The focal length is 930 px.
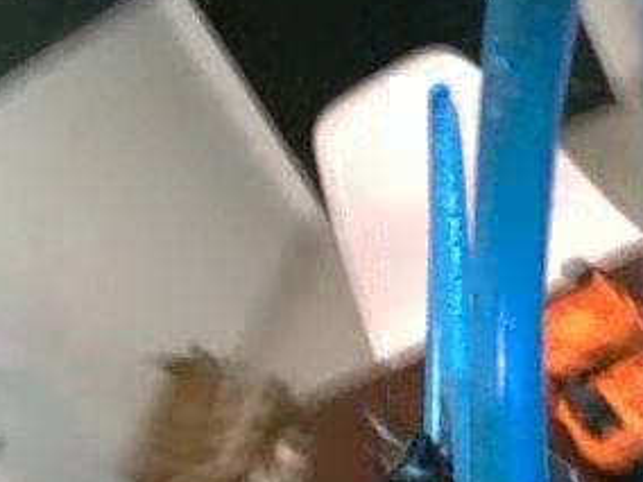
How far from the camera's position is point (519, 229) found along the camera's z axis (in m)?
0.070

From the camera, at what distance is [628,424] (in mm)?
410

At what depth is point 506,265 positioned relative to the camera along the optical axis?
0.230ft

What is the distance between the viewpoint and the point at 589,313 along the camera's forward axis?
50.6 centimetres

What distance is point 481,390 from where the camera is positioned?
7.1 cm

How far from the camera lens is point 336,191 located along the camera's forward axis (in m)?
1.227

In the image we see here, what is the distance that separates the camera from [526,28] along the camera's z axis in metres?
0.067
